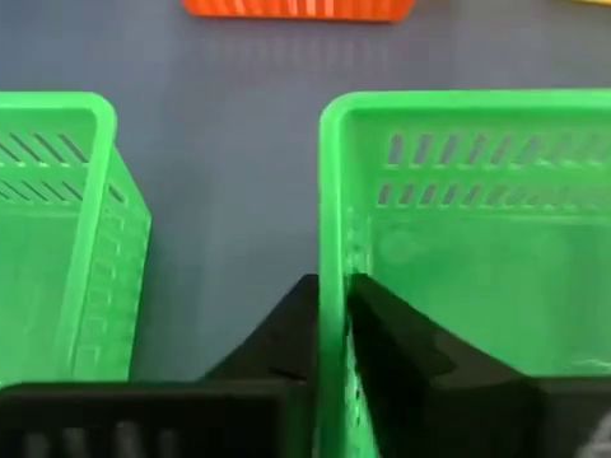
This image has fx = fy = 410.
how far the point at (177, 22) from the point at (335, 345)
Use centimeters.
14.6 centimetres.
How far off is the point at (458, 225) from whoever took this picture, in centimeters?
12.7 centimetres.
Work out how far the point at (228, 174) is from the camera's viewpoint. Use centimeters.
14.6 centimetres.
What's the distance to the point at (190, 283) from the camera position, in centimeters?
13.6 centimetres.
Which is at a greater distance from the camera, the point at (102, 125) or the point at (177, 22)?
The point at (177, 22).
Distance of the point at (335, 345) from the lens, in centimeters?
7.9 centimetres.
